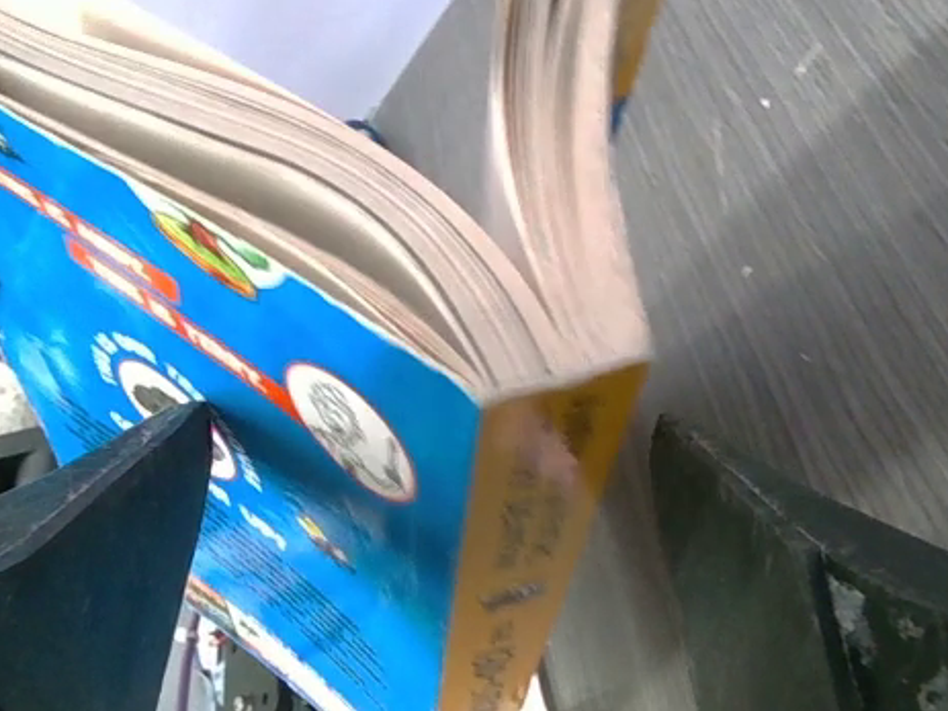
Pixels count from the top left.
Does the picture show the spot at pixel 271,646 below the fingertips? Yes.
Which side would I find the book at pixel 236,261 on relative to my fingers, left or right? The book at pixel 236,261? left.
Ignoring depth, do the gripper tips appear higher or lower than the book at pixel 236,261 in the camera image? In the camera image, the gripper tips appear lower than the book at pixel 236,261.
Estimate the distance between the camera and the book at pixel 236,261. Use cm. Estimated at 10.9 centimeters.
